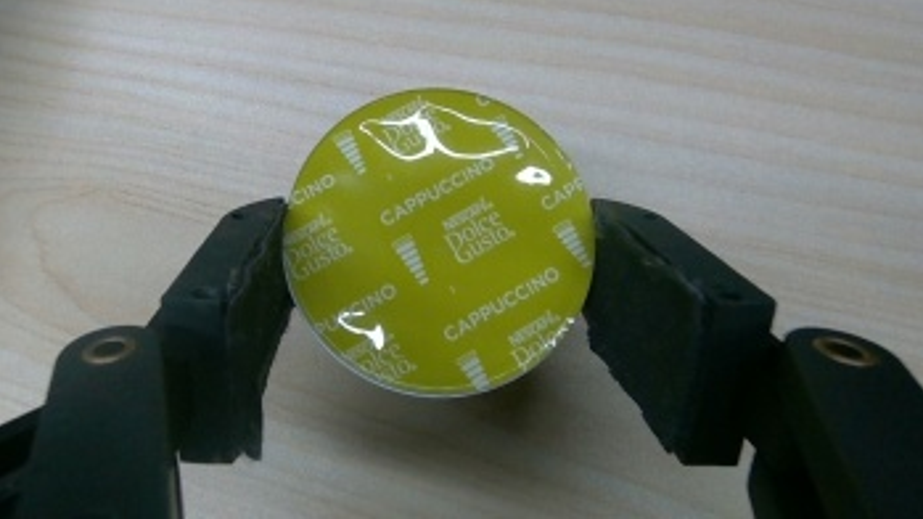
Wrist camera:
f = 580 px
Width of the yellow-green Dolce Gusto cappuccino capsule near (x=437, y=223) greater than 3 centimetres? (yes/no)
yes
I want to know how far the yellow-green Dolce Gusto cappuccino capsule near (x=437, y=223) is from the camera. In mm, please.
The camera is 83 millimetres from the yellow-green Dolce Gusto cappuccino capsule near (x=437, y=223).
